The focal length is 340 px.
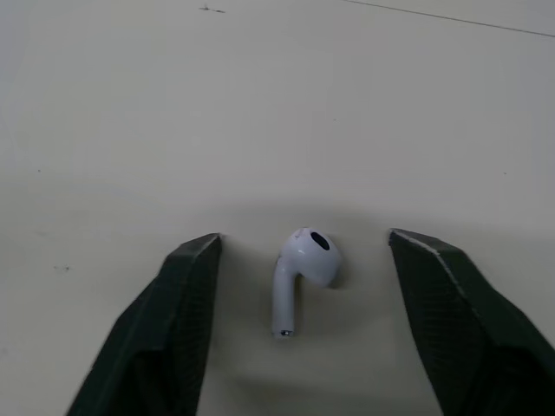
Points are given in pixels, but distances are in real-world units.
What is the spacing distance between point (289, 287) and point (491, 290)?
48mm

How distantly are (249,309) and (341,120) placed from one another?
0.07 metres

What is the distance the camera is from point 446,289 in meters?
0.07

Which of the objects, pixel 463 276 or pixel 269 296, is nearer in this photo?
pixel 463 276

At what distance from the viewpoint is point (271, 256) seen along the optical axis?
99mm

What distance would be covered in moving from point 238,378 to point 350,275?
0.136 ft

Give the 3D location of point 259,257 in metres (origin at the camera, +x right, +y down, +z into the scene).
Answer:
(-0.006, 0.014, 0.099)

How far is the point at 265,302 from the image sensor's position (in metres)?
0.09

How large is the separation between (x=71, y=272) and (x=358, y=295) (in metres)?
0.08

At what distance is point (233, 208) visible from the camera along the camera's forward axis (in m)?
0.10

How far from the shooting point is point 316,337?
0.09 meters

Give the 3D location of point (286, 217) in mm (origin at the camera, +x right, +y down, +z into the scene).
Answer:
(2, 3, 103)

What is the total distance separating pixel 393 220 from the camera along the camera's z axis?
104 mm

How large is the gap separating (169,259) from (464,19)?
17.6 centimetres

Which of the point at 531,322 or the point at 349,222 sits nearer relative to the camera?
the point at 531,322

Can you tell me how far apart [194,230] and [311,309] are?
4.1 cm

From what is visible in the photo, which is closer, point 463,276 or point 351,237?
point 463,276

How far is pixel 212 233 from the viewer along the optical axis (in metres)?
0.10

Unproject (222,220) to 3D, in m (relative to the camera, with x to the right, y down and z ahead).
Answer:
(-0.017, 0.004, 0.103)

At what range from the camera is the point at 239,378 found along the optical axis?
86 millimetres

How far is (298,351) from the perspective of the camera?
0.294 ft
